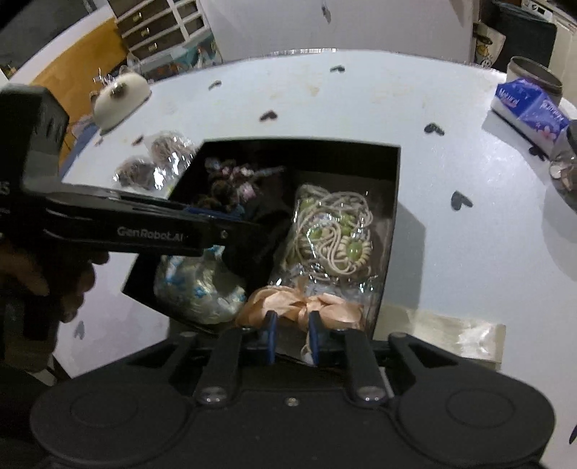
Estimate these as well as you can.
Input: Report the point-to-point distance between the spot at column 476, row 270 and the spot at column 353, row 362. I need it in millimeters.
Output: roughly 193 millimetres
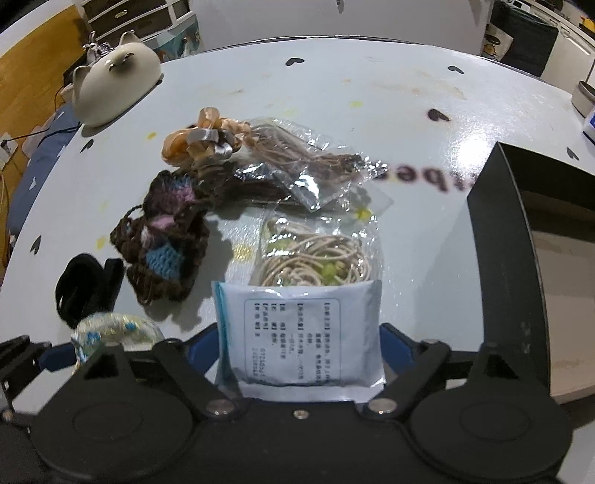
Input: Report the point-to-point distance between the spot at column 356, row 353 and the spot at column 342, row 200. I need it in millimeters.
Output: roughly 133 millimetres
